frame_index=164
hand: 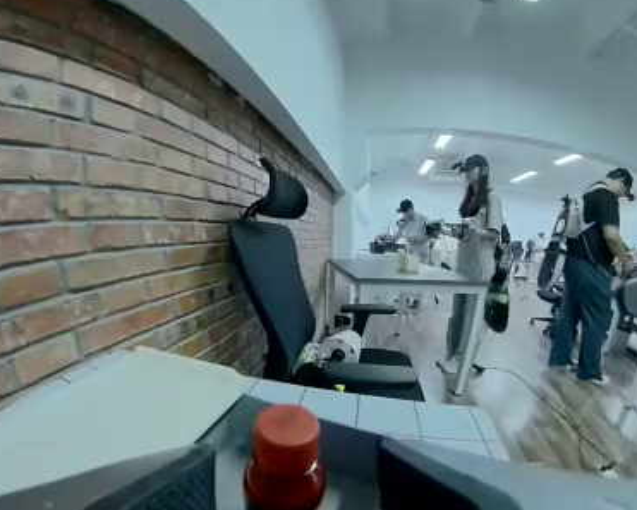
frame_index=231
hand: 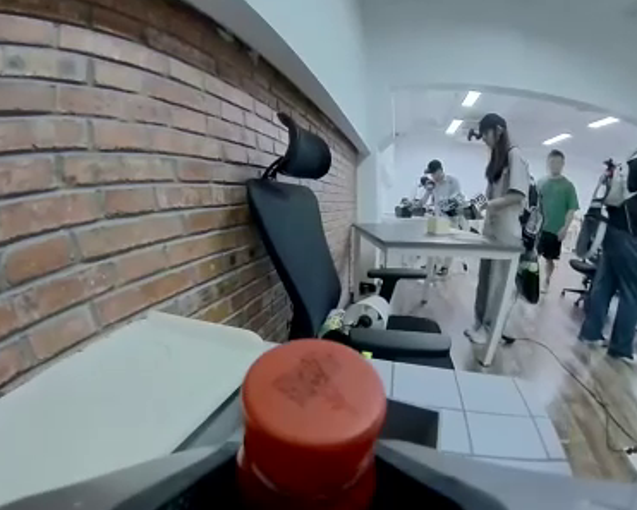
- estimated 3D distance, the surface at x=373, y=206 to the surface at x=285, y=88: 6ft
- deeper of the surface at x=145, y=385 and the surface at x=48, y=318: the surface at x=48, y=318
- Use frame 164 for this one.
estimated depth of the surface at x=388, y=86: 8ft
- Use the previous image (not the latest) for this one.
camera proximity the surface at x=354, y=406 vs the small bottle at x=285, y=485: the small bottle at x=285, y=485
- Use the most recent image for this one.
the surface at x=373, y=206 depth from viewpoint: 9ft
